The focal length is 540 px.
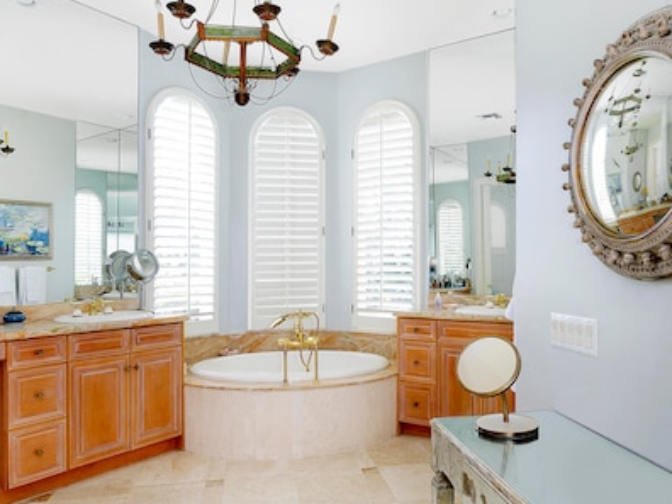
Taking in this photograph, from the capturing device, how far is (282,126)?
5019mm

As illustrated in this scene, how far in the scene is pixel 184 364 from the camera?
4.05 metres

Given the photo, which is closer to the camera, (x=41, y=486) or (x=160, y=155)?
(x=41, y=486)

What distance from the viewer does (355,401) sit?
3901 mm

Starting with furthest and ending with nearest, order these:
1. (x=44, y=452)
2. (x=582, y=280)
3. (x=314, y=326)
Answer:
(x=314, y=326)
(x=44, y=452)
(x=582, y=280)

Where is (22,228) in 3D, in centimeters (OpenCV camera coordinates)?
(-197, -14, 354)

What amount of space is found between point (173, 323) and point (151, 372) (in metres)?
0.37

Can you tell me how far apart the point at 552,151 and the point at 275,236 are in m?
3.24

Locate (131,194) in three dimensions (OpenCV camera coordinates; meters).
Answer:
(-1.54, -0.43, 4.21)

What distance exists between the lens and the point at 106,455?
3435 mm

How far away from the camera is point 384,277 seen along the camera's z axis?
4761mm

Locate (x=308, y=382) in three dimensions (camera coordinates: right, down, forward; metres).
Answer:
(-0.20, 0.96, 3.89)

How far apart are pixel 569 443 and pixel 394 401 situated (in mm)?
2632

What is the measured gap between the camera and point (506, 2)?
3.72 m

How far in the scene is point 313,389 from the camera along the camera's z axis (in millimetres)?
3790

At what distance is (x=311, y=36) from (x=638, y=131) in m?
3.36

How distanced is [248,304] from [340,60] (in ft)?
7.64

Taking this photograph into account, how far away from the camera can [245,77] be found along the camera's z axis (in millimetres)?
2651

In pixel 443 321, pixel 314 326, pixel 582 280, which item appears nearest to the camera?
pixel 582 280

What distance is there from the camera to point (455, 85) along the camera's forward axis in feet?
14.6

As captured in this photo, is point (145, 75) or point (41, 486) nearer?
point (41, 486)

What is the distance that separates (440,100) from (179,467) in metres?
3.46

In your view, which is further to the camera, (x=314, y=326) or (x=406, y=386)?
(x=314, y=326)
